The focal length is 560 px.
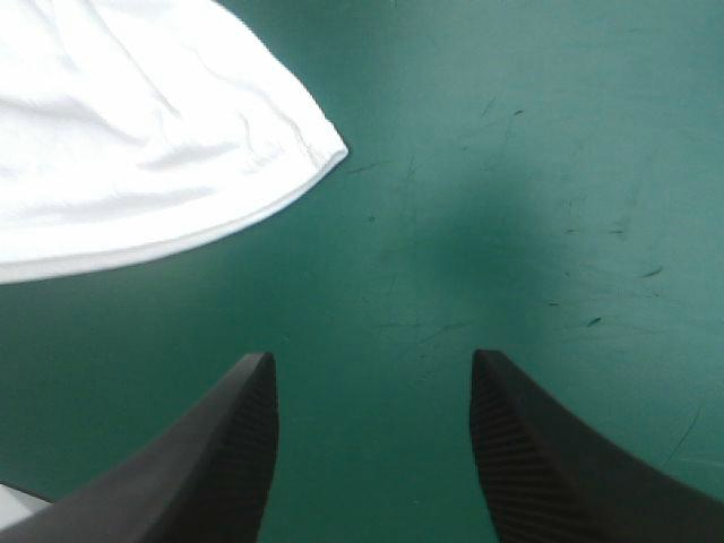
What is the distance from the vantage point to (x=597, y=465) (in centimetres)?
7.5

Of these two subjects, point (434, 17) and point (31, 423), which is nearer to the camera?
point (434, 17)

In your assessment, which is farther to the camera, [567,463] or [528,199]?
[528,199]

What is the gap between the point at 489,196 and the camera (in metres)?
0.261

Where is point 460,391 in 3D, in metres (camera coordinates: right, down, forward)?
(0.049, 0.071, 0.272)

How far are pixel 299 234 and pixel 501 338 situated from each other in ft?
0.365

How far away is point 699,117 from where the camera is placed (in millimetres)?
239

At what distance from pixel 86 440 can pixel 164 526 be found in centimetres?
30.3

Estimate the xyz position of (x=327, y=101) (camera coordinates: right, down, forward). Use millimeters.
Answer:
(-16, -71, 275)

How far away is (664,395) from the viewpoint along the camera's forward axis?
25.2 centimetres

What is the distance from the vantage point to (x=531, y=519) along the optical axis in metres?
0.084

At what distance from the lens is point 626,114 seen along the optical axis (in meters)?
0.246

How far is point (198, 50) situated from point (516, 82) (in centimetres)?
15.9

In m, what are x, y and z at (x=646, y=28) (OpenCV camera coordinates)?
(0.122, -0.093, 0.242)

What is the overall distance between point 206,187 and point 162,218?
31 mm

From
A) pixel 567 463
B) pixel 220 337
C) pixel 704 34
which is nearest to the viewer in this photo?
pixel 567 463

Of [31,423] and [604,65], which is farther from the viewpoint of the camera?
[31,423]

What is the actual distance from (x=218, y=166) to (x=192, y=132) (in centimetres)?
2.3

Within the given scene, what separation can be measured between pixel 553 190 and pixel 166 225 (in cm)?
19.6

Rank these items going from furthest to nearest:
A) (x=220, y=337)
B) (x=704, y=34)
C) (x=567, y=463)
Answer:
(x=220, y=337) > (x=704, y=34) > (x=567, y=463)

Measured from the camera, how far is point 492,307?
0.869 feet

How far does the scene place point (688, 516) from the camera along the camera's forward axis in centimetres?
6.2

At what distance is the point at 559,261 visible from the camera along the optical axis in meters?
0.257
